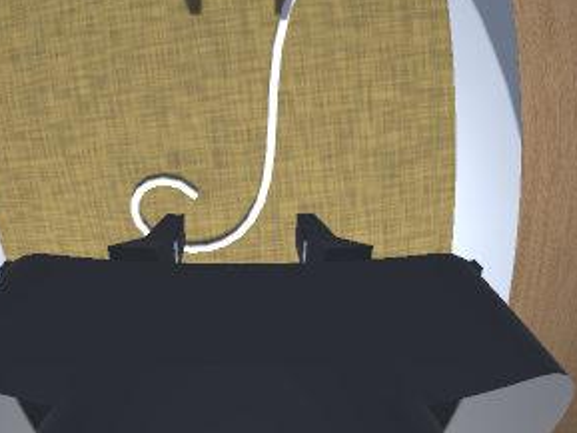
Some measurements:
Check the photo: how much farther is the spot at <534, 236> than the spot at <200, 92>? A rough figure will do.
1.20 m
Check the photo: how much farther is the spot at <538, 50> than the spot at <388, 182>? A rough figure will do.
0.88 m
Check the photo: how much farther is the spot at <470, 228> than the spot at <318, 6>? A rough figure will do.
0.08 m
Give me the range from the camera to the spot at <266, 198>. A rough figure will do.
0.29 m
Roughly how far is the spot at <534, 236> from the spot at <388, 182> in the actual scene? A rough figure will do.
1.46 m
